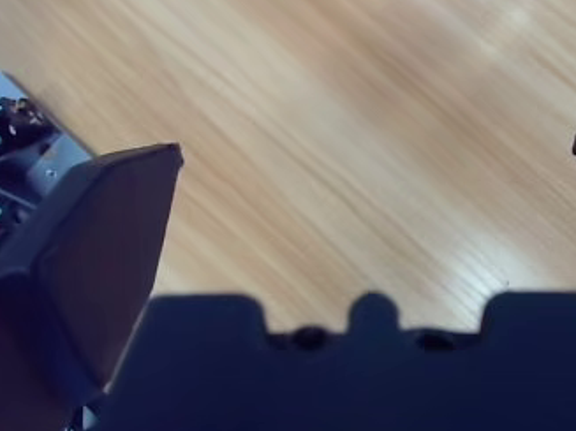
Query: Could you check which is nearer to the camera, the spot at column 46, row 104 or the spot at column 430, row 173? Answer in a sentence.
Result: It's the spot at column 430, row 173.
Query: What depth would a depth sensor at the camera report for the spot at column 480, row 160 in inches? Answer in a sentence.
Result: Its depth is about 12.2 inches.
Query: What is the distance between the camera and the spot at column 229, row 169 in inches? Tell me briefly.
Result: Roughly 13.9 inches from the viewpoint.
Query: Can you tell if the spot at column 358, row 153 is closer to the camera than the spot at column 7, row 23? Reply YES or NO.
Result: YES
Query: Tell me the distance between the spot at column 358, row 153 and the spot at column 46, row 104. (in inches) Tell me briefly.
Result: Around 8.6 inches, point to point.
